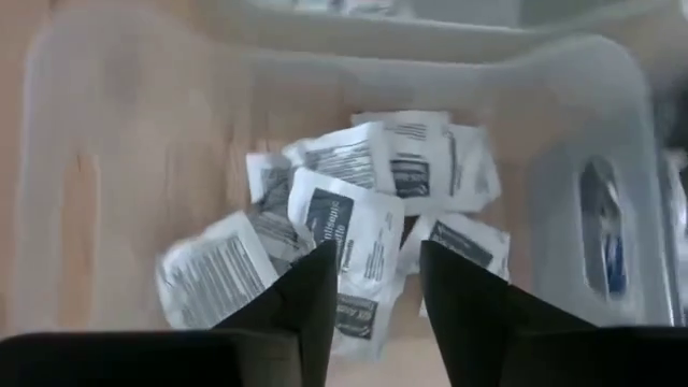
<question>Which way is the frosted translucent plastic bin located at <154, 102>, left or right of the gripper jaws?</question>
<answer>left</answer>
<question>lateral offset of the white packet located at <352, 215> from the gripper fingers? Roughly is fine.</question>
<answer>left 10 mm</answer>
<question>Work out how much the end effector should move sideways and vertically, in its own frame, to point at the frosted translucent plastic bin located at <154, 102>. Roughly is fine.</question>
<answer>left 107 mm, then up 38 mm</answer>
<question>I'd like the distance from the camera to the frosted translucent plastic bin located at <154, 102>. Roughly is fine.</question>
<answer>approx. 170 mm</answer>
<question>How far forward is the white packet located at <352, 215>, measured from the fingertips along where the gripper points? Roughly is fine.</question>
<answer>approx. 56 mm</answer>
